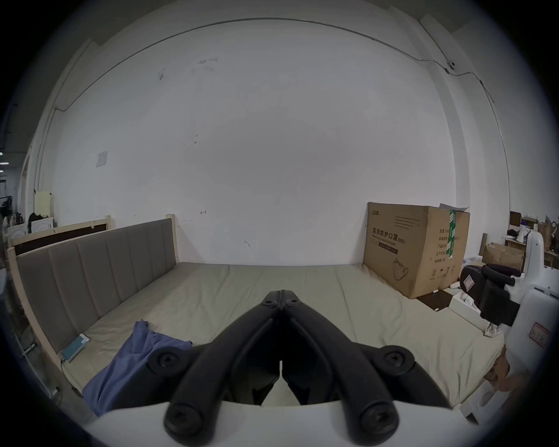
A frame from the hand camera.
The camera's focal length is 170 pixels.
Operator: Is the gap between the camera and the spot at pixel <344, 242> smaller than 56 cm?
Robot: no
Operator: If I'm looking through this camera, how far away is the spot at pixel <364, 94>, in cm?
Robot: 102 cm
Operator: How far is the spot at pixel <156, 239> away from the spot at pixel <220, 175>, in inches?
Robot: 24 in
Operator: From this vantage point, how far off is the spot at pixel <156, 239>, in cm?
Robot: 86 cm
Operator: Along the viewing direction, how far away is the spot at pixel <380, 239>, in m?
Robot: 0.99 m
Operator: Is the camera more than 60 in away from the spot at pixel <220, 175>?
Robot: no
